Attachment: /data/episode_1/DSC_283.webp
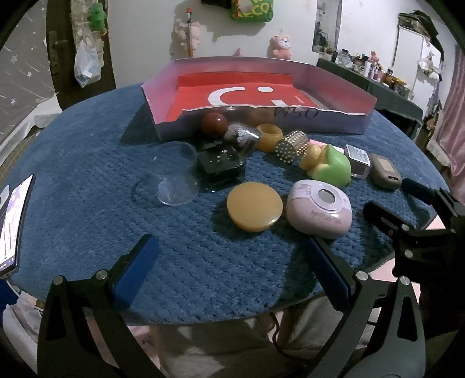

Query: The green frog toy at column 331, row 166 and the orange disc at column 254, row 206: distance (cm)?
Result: 8.0
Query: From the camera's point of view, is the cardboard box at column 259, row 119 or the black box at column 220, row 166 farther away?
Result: cardboard box
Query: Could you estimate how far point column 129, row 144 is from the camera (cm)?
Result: 19.0
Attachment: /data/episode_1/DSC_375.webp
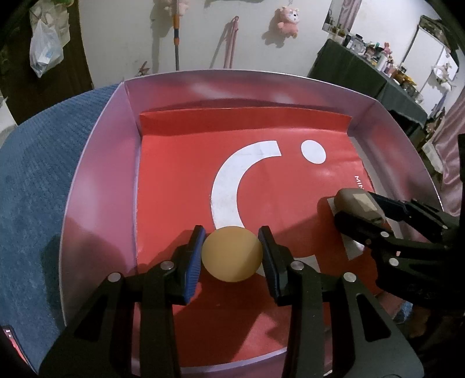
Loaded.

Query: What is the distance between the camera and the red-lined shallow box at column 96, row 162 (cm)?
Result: 8.1
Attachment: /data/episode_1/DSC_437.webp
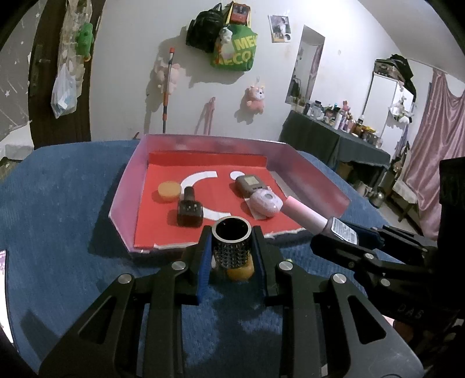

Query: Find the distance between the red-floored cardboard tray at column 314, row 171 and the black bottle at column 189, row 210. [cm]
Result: 24.1
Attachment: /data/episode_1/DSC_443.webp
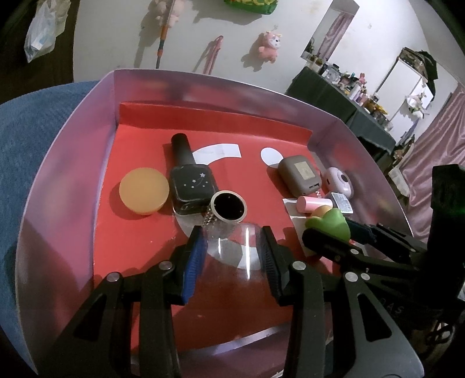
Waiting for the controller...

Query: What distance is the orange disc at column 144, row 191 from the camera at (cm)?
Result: 11.6
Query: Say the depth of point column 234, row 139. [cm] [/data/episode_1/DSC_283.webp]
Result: 16.6
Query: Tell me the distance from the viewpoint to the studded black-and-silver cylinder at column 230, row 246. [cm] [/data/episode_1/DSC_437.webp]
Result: 10.5
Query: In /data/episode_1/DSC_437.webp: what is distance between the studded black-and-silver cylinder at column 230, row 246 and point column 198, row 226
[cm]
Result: 13.4
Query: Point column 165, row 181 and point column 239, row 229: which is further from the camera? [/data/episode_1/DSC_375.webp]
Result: point column 165, row 181
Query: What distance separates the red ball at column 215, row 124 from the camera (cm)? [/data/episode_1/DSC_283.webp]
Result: 15.6
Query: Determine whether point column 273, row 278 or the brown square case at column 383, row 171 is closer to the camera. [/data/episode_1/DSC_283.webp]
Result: point column 273, row 278
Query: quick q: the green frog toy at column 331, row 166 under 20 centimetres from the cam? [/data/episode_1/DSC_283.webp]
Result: Yes
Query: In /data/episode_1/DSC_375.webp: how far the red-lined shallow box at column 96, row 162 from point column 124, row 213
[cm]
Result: 4.5
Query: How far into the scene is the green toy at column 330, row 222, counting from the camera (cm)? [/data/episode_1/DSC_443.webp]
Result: 13.6
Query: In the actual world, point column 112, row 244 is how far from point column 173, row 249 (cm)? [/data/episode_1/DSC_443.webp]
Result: 4.4
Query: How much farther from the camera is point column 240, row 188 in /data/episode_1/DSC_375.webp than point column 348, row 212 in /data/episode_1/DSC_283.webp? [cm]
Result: 4.8
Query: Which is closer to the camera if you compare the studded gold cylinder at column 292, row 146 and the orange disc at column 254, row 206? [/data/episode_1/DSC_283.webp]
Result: orange disc
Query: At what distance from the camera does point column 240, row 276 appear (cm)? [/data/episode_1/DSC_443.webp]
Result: 11.7
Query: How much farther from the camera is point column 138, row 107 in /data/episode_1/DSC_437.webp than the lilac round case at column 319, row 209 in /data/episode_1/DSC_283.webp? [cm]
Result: 110.2
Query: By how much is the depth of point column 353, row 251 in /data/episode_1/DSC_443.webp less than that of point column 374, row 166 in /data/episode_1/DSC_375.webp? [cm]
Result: 10.0
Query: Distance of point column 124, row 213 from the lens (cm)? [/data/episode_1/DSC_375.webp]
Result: 11.1
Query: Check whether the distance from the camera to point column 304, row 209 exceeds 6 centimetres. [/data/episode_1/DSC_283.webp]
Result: Yes
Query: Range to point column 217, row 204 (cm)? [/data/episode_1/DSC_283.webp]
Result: 13.6
